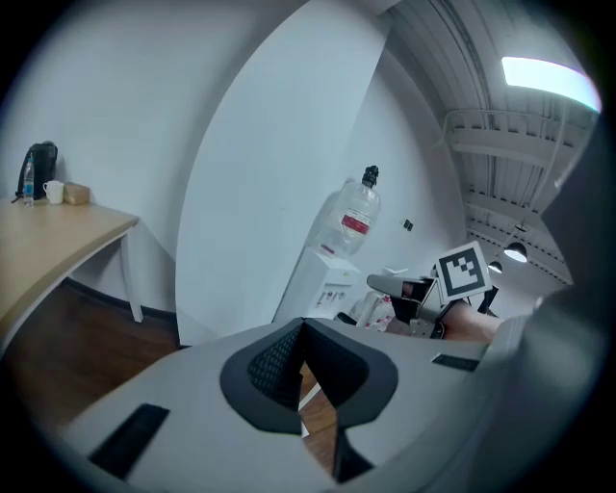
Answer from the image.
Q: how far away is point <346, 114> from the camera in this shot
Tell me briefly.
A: Somewhere near 53.8 cm.
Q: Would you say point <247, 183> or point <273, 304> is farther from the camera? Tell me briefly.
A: The farther one is point <273, 304>.
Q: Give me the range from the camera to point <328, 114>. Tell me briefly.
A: The camera is 51.0 cm from point <328, 114>.
